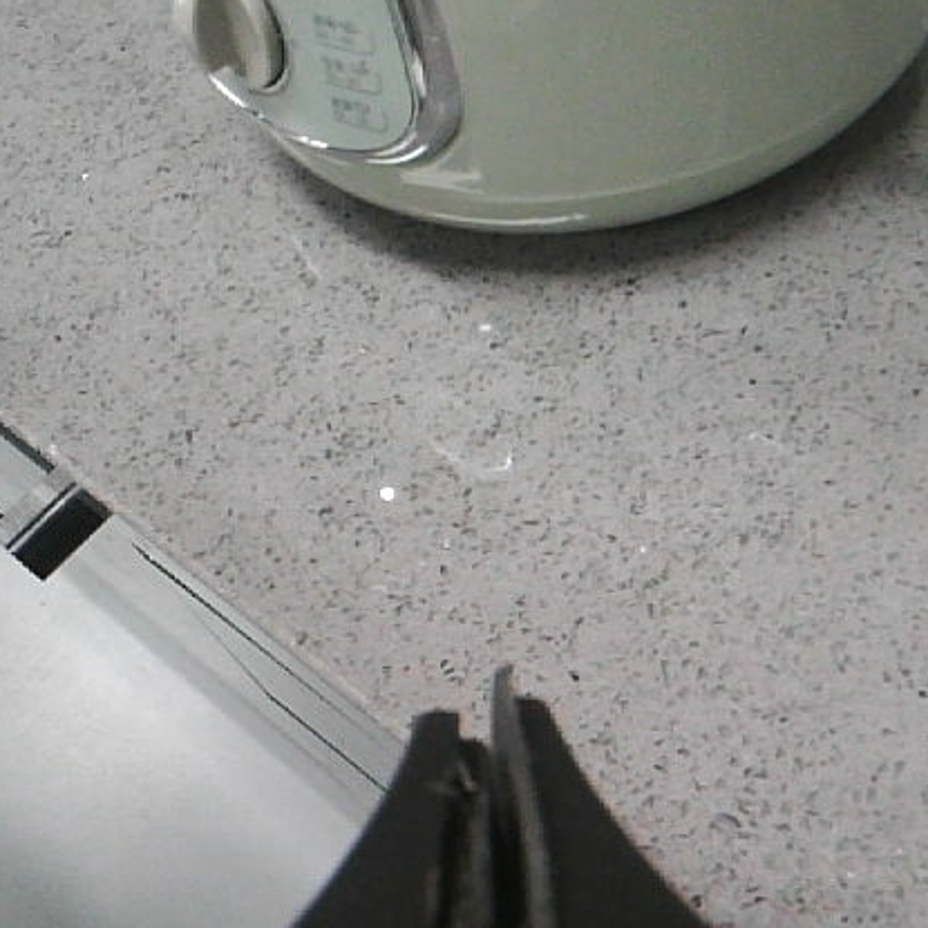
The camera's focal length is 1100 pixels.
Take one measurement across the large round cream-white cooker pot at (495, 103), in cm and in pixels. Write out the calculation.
True size: about 18.1 cm
Edges: (240, 105), (866, 105)
Apparent size = 866 - 240 = 626 px
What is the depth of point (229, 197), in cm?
38.3
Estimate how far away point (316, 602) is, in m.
0.297
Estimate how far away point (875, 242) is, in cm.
33.2
